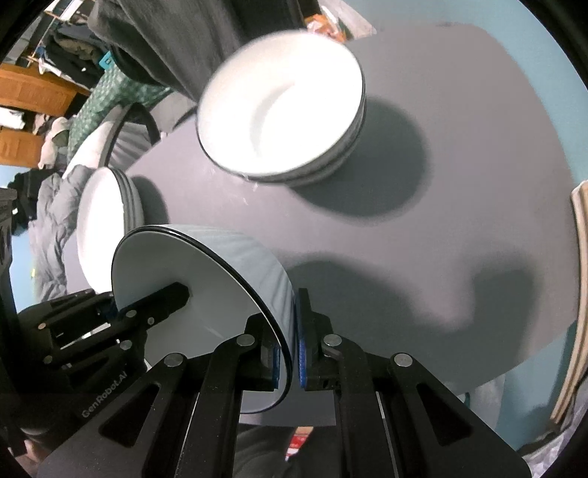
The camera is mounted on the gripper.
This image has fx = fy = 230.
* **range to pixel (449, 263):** 5.9 inches
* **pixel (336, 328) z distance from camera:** 7.0 inches
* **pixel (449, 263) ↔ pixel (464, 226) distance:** 1.3 inches
